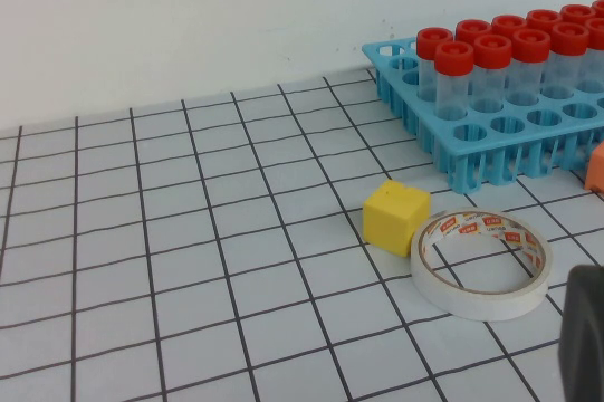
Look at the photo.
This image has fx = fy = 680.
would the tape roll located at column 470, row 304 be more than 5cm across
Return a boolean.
true

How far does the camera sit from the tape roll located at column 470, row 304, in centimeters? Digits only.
42.0

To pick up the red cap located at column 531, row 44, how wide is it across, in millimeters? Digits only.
27

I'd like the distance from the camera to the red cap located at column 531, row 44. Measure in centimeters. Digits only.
51.8

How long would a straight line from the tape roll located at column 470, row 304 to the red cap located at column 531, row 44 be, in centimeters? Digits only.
21.0

